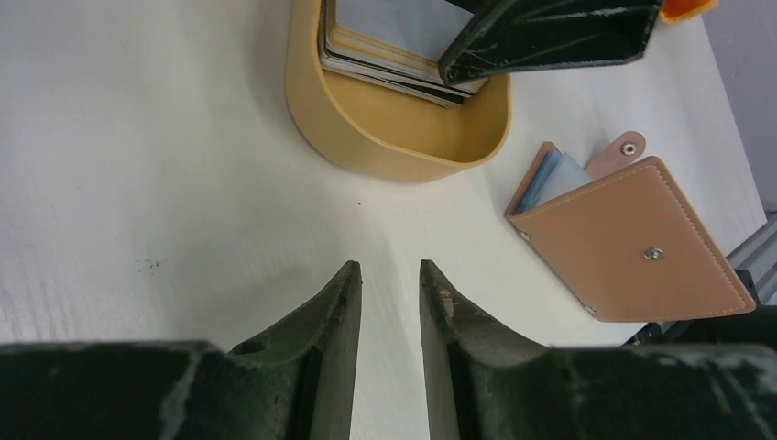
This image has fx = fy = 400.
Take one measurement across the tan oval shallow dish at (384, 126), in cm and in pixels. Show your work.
True span ≈ 10.0 cm
Edge pixels: (287, 65), (498, 150)
Span in the image = sqrt((498 - 287)^2 + (150 - 65)^2) = 227 px
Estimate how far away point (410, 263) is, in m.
0.200
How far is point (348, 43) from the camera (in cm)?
16.9
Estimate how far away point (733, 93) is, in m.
0.527
